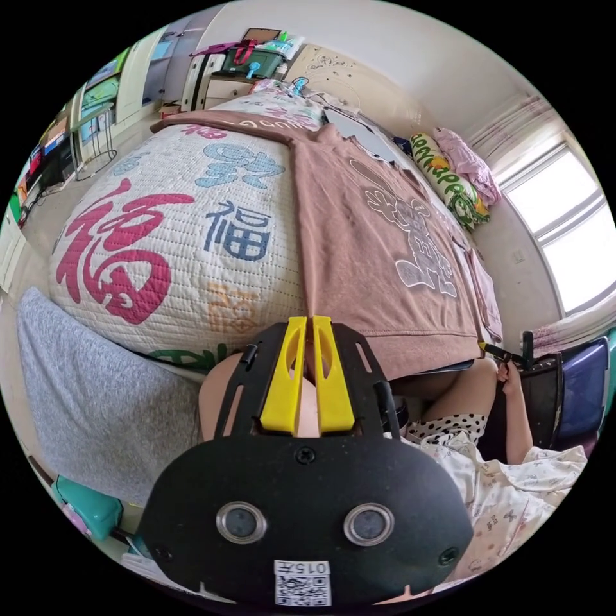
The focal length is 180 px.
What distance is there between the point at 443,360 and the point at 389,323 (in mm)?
187

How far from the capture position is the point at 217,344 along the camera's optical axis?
26.5 centimetres

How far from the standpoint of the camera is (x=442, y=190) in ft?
3.83

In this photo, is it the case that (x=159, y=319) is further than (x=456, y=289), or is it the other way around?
(x=456, y=289)

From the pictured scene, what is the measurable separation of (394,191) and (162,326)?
0.76 meters

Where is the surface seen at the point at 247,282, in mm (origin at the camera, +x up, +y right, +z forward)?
(41, -80, 222)

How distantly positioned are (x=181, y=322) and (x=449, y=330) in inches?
22.10

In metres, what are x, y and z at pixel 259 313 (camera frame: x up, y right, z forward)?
(0.001, -0.068, 0.241)

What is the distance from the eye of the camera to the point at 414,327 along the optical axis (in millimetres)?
306

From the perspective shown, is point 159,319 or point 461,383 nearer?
point 159,319

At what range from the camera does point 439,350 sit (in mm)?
328

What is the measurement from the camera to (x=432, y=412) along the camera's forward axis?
557 mm

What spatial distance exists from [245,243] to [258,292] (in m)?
0.07

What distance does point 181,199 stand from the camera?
0.20 meters

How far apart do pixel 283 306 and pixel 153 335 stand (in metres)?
0.21

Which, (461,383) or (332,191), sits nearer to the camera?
(332,191)

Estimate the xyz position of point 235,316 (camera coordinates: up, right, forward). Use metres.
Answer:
(-0.002, -0.099, 0.231)

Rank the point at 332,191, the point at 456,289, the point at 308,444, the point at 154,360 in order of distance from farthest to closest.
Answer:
the point at 456,289 > the point at 332,191 > the point at 154,360 > the point at 308,444

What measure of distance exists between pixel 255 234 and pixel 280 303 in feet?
0.35

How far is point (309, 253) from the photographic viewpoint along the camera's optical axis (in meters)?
0.26

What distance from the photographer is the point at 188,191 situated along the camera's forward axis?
0.21m

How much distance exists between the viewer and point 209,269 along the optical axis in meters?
0.20

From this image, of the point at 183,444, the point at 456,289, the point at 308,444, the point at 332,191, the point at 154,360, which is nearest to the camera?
the point at 308,444
